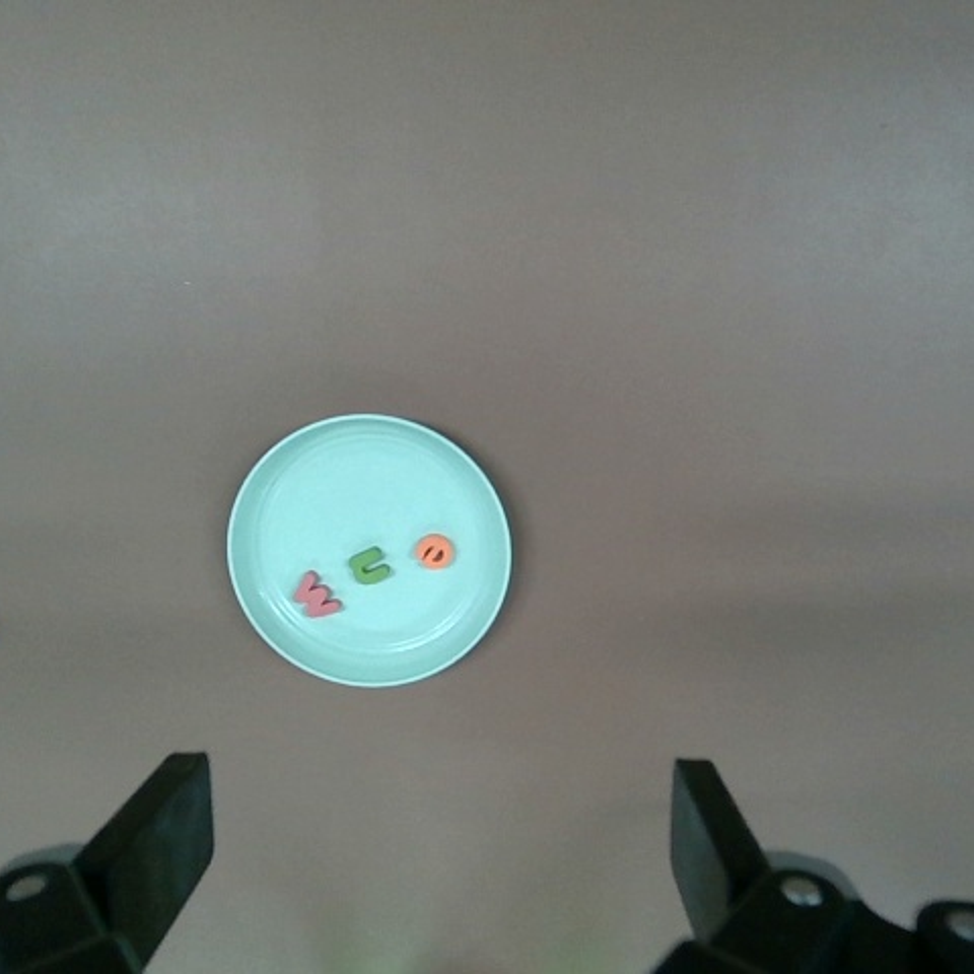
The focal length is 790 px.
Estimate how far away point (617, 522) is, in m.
0.57
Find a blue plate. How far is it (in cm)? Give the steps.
Position in the image: (354, 485)
Edges: (228, 549), (510, 549)
Apparent size = 510 - 228 = 282 px
Real size ~ 19.8 cm
Depth = focal length * real size / apparent size = 790 * 19.8 / 282 = 55.5 cm
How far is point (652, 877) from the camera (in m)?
0.63
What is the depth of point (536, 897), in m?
0.64
